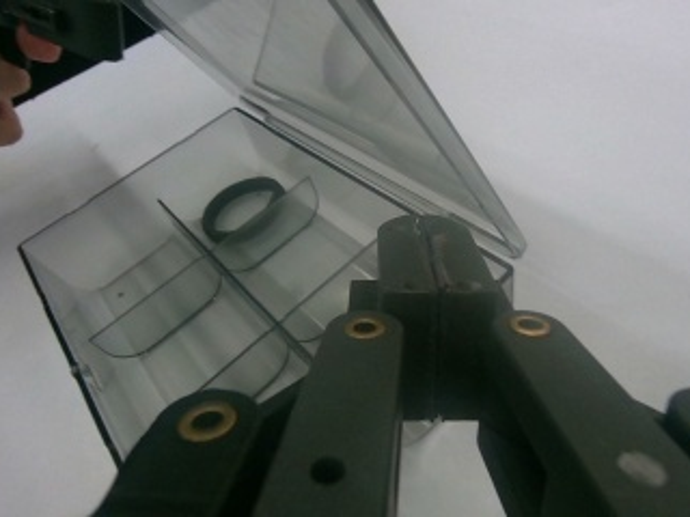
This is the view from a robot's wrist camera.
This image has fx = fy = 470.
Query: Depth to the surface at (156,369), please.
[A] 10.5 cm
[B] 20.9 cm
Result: B
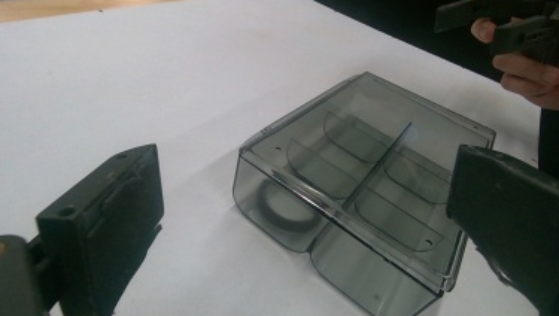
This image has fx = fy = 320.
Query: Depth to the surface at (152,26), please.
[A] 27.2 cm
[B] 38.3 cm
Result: B
